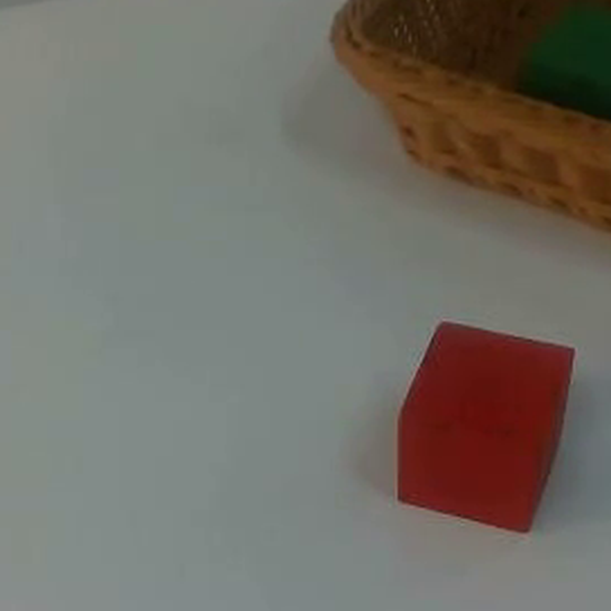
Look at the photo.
Fingers open to 10cm. Is the red cube at pixel [479, 425] too wide for them?
nope
Moving the red cube at pixel [479, 425] horizontally to reach the green cube at pixel [600, 61]: right or left?
right
The red cube at pixel [479, 425] is the goal: which vertical direction on screen gets the green cube at pixel [600, 61] there?
down
